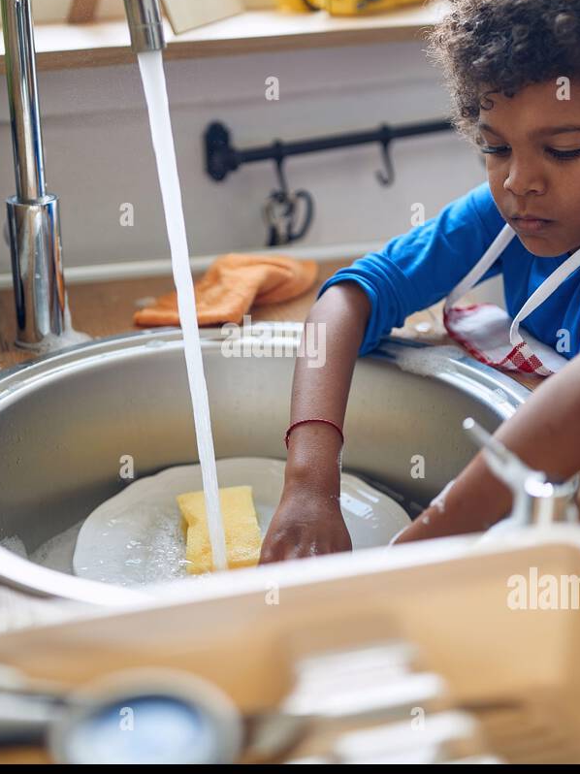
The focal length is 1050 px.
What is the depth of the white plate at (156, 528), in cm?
109.5
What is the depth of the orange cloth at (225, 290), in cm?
126.4
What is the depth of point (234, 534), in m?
1.002
